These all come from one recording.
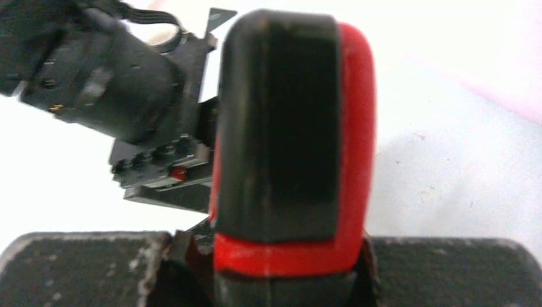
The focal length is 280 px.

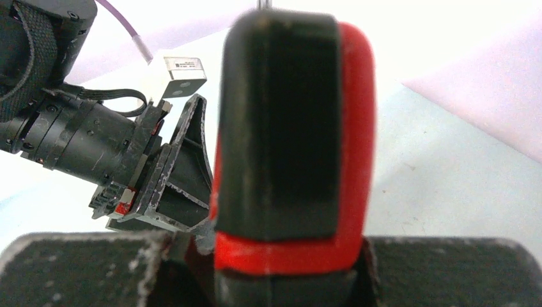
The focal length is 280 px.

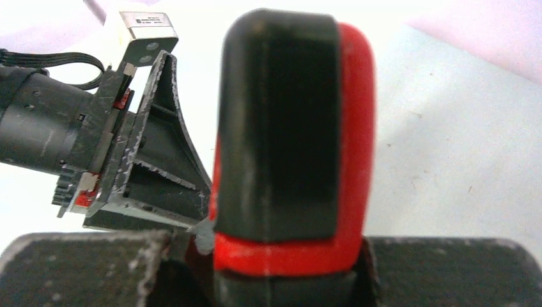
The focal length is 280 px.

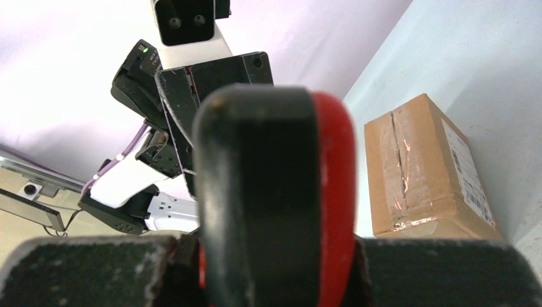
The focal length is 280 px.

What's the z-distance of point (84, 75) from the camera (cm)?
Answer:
Close to 65 cm.
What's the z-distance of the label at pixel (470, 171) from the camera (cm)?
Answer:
Close to 34 cm.
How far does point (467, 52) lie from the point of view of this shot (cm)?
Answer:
Depth: 48 cm.
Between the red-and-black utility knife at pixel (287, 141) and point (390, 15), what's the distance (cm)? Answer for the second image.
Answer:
Estimated: 59 cm.
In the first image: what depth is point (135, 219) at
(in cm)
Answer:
It's 32 cm away.
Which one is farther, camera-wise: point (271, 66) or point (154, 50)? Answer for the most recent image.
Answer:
Point (271, 66), by depth.
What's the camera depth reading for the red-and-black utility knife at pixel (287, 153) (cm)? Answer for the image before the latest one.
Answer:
It's about 4 cm away.
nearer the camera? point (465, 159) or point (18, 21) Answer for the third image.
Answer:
Point (465, 159) is nearer the lens.
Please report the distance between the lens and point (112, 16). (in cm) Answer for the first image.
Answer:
About 13 cm.
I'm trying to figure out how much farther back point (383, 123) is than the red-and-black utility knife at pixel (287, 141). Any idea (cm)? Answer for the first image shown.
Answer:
40 cm behind.
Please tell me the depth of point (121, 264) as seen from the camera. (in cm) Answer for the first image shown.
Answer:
Maybe 4 cm.
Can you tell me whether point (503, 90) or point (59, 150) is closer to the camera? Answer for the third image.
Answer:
The closer one is point (59, 150).
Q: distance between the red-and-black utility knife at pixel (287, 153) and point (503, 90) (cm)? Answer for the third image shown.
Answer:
That's roughly 51 cm.
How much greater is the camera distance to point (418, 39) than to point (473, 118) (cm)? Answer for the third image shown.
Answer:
My estimate is 9 cm.
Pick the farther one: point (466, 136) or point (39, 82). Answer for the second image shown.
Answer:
Farther: point (466, 136)
